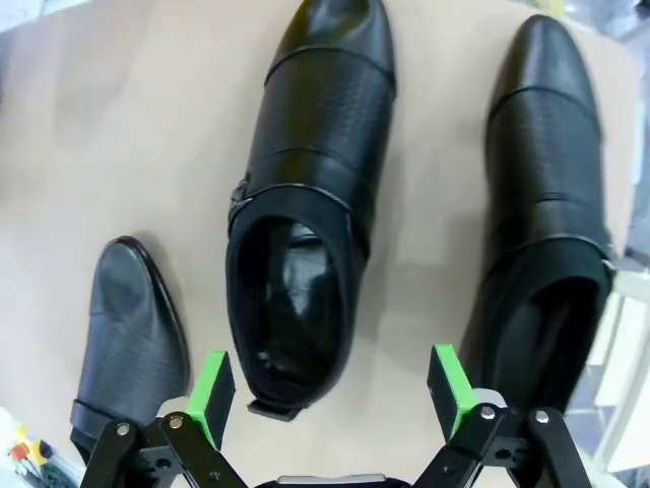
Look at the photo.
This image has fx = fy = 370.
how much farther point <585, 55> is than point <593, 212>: 5.0 cm
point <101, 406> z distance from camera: 24.5 cm
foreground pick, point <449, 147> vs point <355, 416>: point <449, 147>
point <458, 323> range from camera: 25.1 cm
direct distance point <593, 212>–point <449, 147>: 11.0 cm
